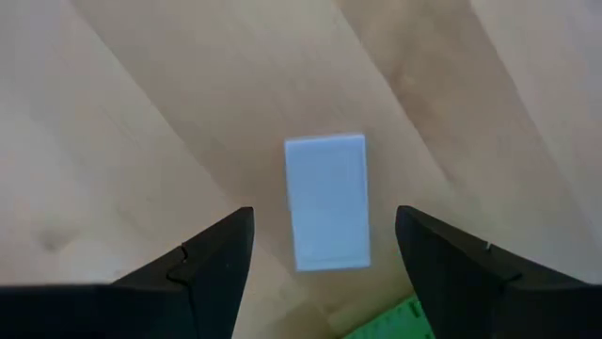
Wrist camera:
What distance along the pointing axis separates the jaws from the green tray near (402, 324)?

0.9 in.

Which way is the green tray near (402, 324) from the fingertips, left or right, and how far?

Right by 1.7 in.

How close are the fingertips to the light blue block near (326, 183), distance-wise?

1.1 in.

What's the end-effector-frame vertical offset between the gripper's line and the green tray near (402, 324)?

Down by 2.9 in.

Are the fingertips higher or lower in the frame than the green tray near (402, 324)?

Higher.

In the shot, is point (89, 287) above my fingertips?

No.

